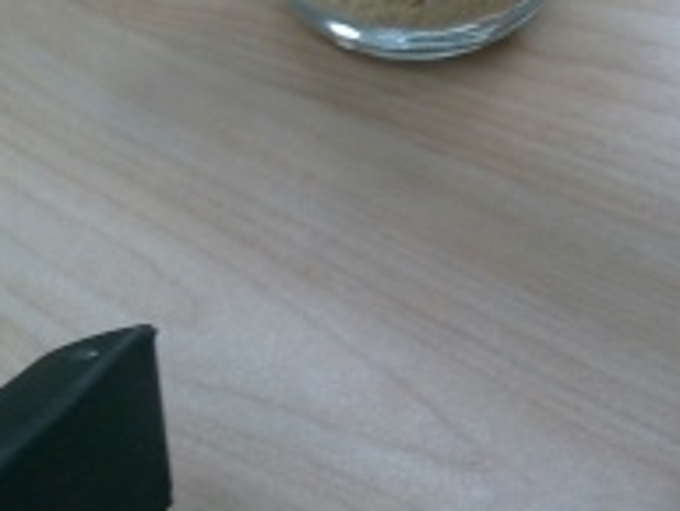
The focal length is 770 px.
### Tell me the distance from the viewpoint to the spot at (632, 294). Use a full sentence.
In camera coordinates, the spot at (632, 294) has a depth of 11.9cm.

### distance the spot at (498, 93) and the spot at (614, 79)
Use a full sentence.
Taking depth into account, the spot at (498, 93) and the spot at (614, 79) are 2.4cm apart.

### Camera-to-spot at (389, 255) range? Use a full sentence.
From where the picture was taken, the spot at (389, 255) is about 12.7cm away.

